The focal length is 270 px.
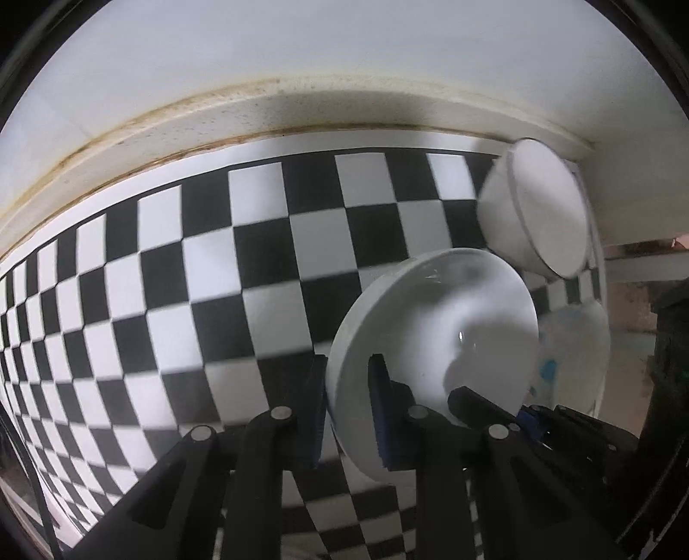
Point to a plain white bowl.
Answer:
(435, 327)

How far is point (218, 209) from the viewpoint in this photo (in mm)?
169

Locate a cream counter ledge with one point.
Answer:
[258,116]

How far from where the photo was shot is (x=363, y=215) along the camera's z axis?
18.4 centimetres

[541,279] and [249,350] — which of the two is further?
[541,279]

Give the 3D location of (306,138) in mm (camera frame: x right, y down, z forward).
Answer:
(-30, -120, 178)

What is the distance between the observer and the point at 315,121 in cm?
17.8

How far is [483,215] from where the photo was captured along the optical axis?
0.19 m

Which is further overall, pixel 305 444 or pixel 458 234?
pixel 458 234

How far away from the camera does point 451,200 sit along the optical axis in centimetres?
19.3

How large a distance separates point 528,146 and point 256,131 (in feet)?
0.70

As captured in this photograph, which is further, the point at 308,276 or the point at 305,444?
the point at 308,276

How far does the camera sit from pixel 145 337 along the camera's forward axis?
16.1 centimetres

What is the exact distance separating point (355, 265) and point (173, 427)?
19.8cm

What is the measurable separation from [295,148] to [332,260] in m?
0.09

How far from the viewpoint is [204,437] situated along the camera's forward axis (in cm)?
6.1

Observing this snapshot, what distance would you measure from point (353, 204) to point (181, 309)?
0.482ft

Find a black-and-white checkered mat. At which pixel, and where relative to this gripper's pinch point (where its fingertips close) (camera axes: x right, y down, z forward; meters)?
(206,267), offset (-0.098, -0.053, 0.038)

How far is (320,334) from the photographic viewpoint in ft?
0.59

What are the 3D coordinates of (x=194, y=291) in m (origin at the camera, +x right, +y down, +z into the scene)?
(-0.108, -0.001, 0.167)
